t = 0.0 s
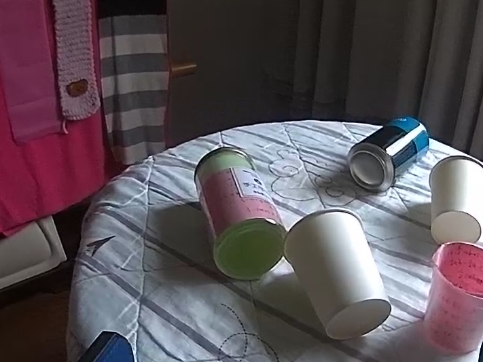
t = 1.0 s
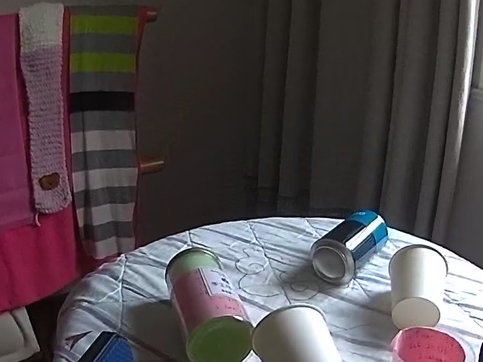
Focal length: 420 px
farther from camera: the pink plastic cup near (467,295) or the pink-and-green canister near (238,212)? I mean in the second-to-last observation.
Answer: The pink-and-green canister
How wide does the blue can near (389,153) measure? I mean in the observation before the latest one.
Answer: 59 millimeters
